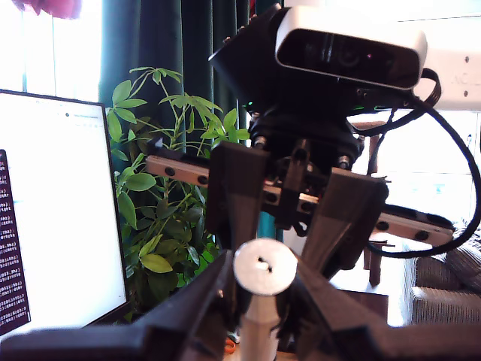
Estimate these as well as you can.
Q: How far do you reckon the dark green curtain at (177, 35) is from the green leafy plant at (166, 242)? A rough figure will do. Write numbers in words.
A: forty-seven centimetres
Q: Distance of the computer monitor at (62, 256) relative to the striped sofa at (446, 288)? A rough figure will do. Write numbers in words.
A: two hundred seventy centimetres
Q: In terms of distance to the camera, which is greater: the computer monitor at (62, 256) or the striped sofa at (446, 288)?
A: the striped sofa
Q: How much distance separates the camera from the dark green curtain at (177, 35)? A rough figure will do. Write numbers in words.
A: seventy-eight centimetres
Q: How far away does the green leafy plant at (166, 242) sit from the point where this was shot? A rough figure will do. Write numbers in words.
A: sixty-two centimetres
